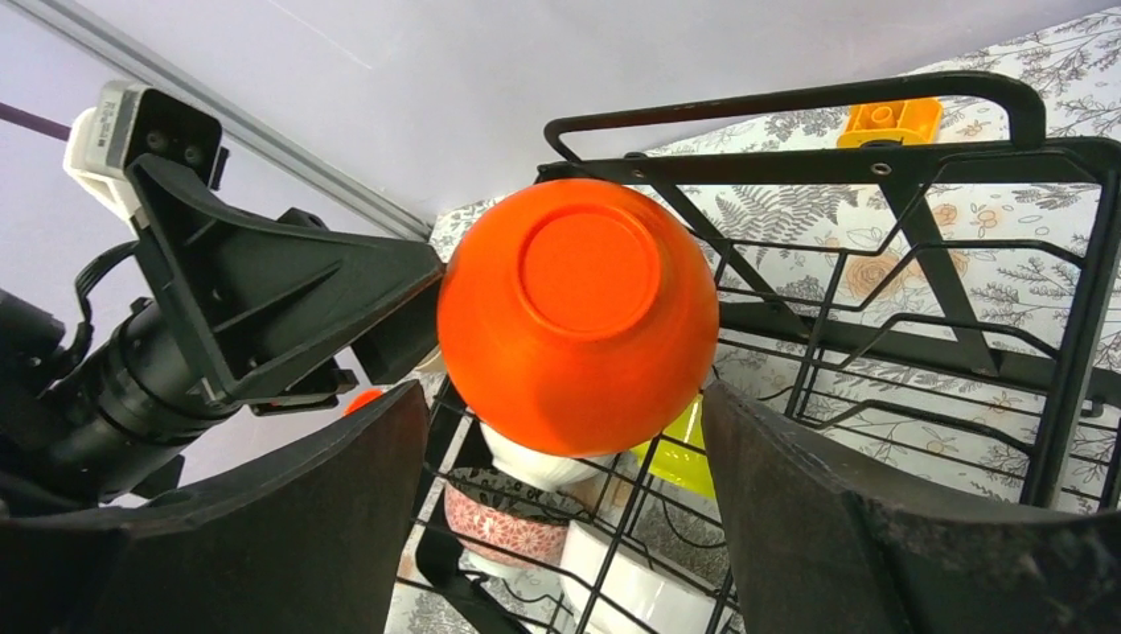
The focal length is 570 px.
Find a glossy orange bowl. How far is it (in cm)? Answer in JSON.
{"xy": [578, 316], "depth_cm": 18.0}
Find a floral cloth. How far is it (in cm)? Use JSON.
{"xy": [1064, 58], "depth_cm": 38.4}
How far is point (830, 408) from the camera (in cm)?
38.9
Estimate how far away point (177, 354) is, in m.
0.219
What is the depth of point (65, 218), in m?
0.575
